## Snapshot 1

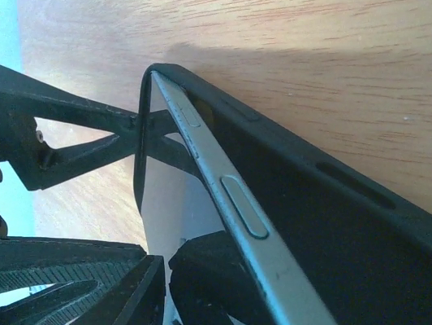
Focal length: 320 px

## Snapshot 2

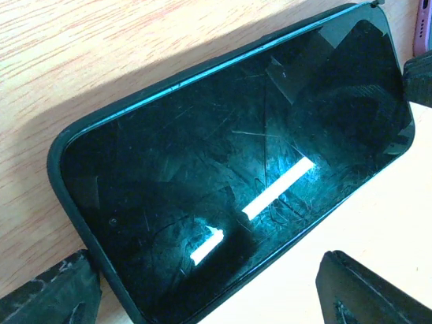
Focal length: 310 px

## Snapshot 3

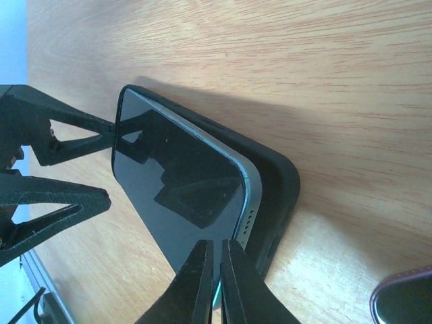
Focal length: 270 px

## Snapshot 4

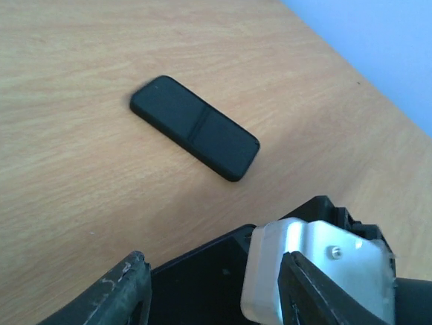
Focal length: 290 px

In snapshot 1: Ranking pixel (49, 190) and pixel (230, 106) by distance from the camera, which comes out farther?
pixel (49, 190)

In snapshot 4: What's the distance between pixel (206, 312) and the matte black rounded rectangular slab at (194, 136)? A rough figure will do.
approx. 177 millimetres

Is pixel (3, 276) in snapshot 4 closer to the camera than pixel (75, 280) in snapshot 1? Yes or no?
no

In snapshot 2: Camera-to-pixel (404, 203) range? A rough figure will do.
approx. 178 millimetres

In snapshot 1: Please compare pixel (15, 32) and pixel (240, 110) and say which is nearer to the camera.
pixel (240, 110)

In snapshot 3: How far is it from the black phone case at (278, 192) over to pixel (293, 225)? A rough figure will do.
approx. 20 millimetres

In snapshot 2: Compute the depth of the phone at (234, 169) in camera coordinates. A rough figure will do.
approx. 111 millimetres

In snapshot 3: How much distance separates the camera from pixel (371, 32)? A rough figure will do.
approx. 91 millimetres

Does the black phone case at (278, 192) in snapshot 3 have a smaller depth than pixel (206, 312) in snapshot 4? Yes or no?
yes

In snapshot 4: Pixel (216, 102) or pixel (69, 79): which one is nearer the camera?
pixel (69, 79)

